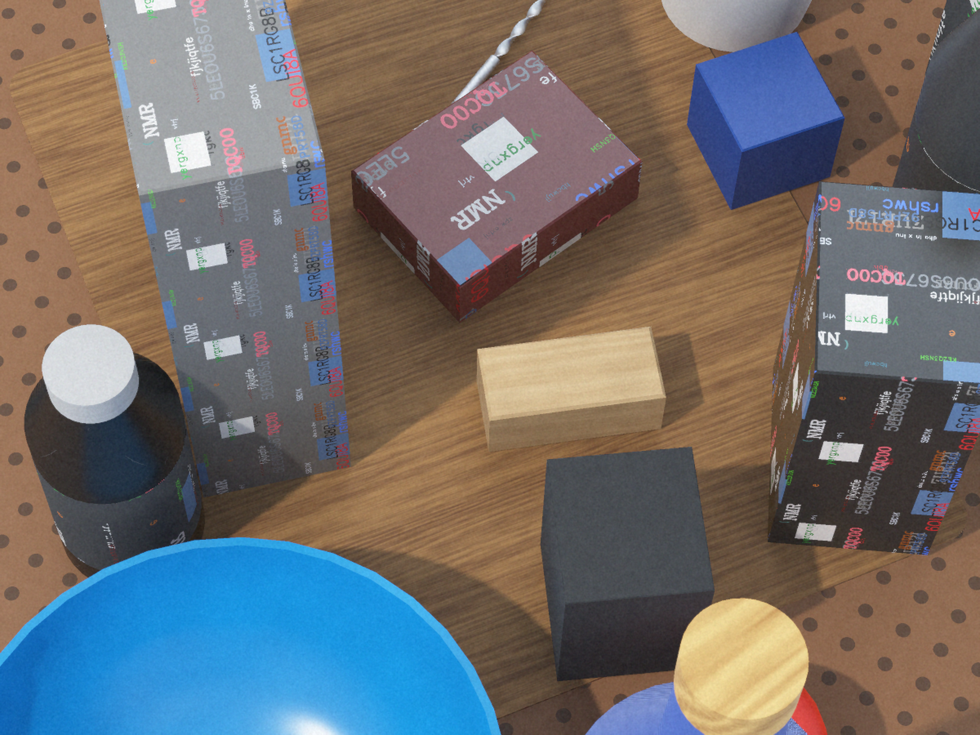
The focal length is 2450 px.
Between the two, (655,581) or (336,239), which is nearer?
(655,581)

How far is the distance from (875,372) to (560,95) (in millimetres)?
230

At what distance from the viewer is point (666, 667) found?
2.890 feet

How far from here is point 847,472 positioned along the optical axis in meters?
0.851

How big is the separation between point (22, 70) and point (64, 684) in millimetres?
285

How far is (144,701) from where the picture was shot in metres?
0.861

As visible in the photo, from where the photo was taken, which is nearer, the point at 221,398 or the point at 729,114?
the point at 221,398

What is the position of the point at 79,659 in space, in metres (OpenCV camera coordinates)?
(-0.142, 0.101, 0.844)

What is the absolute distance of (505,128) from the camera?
95.9 centimetres

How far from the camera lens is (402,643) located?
842 mm

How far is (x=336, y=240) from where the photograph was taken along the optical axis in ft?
3.175

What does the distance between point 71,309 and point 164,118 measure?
23.1cm

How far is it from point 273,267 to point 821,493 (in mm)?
220

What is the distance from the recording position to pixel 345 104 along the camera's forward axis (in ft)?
3.274

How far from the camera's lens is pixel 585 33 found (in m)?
1.016

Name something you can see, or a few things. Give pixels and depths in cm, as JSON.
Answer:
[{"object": "bottle", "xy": [111, 450], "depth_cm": 81.2}, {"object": "block", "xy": [764, 120], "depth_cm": 94.4}]

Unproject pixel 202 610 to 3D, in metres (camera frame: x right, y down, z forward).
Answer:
(-0.100, 0.085, 0.856)

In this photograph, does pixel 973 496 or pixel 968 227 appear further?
pixel 973 496
